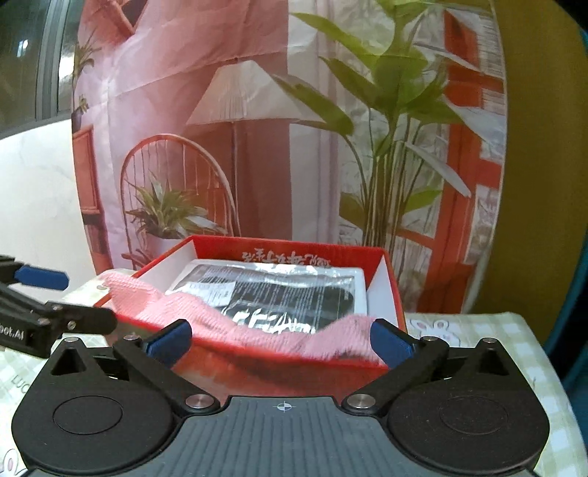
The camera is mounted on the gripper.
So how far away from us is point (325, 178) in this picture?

49.5 centimeters

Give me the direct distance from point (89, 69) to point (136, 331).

94.7 centimeters

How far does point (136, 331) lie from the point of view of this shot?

22.5 centimeters

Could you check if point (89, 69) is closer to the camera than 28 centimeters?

no

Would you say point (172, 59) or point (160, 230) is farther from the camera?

point (160, 230)

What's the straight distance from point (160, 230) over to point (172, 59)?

43.4 centimeters

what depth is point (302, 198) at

52.3 centimeters

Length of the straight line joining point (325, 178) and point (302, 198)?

6.0 centimeters

